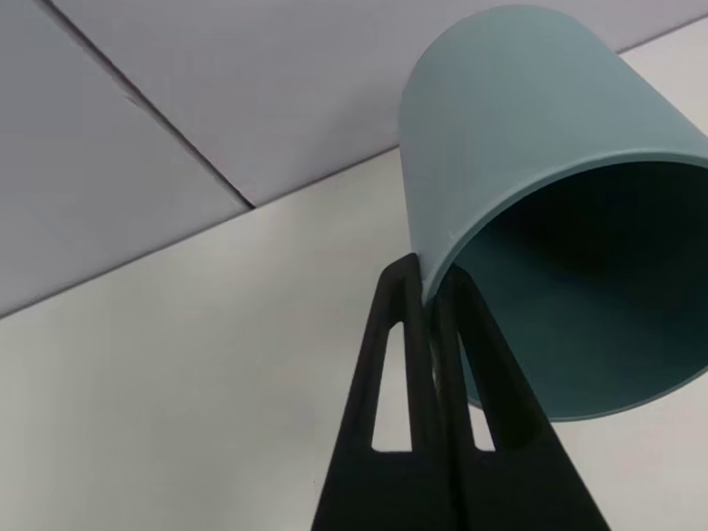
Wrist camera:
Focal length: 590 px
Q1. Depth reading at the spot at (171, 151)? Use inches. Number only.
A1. 9.7

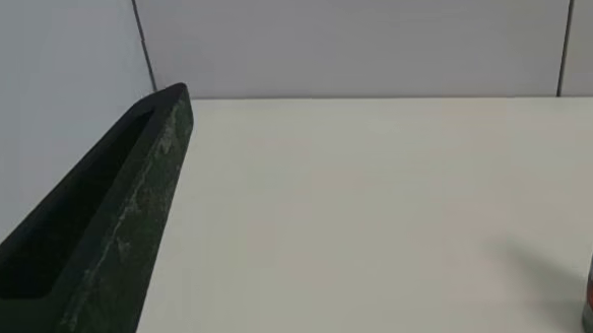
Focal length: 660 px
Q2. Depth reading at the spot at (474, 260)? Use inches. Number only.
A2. 18.2

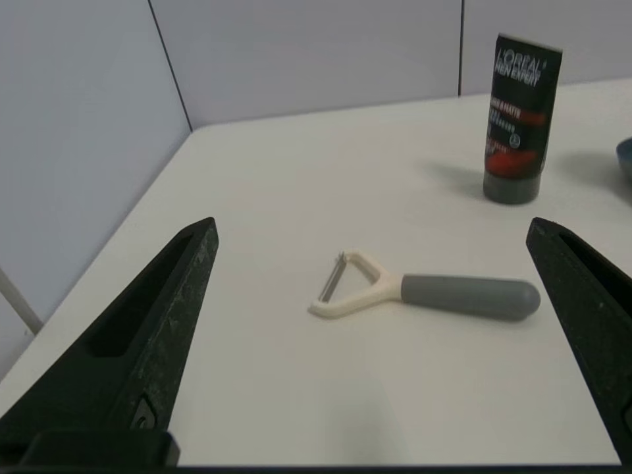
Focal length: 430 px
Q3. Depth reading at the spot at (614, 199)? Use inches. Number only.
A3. 13.4

